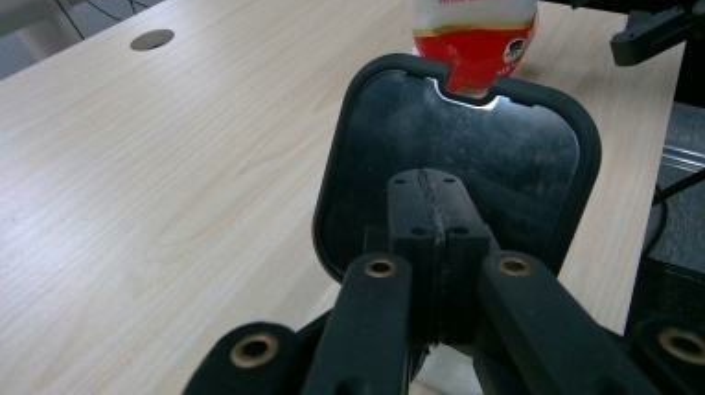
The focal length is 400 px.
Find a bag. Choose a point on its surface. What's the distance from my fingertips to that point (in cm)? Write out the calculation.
Where the fingertips would meet: at (424, 201), depth ≈ 11.4 cm
Bag: at (479, 0), depth ≈ 27.3 cm
Forward = object depth − fingertip depth = 27.3 − 11.4 = 15.9 cm
Right of the fingertips ≈ 5.1 cm
Down from the fingertips ≈ -12.7 cm
Straight-line distance = √(forward² + right² + down²) = √(15.9² + 5.1² + (-12.7)²) = 21.0 cm
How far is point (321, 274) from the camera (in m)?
0.23
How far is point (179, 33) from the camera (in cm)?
44.1
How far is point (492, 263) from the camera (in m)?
0.07
